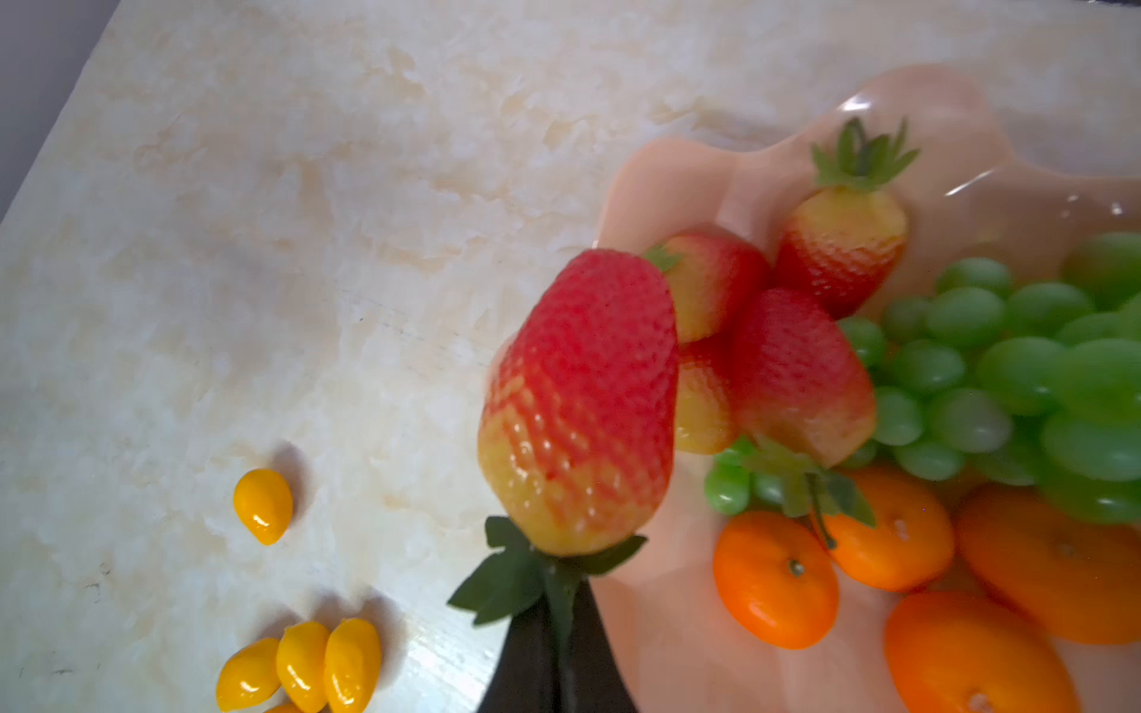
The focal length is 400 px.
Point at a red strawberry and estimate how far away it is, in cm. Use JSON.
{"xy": [576, 424], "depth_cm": 6.9}
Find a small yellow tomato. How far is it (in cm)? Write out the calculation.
Location: (263, 498)
Edge pixels: (242, 477), (287, 527)
Apparent span = √((287 − 242)² + (527 − 477)²) = 67 px
Actual span ≈ 3.6 cm
Depth = focal length × actual span ÷ apparent span = 400 × 3.6 ÷ 67 = 21.5 cm
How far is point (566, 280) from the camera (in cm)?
9.0
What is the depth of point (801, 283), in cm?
15.2
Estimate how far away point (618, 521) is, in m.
0.07
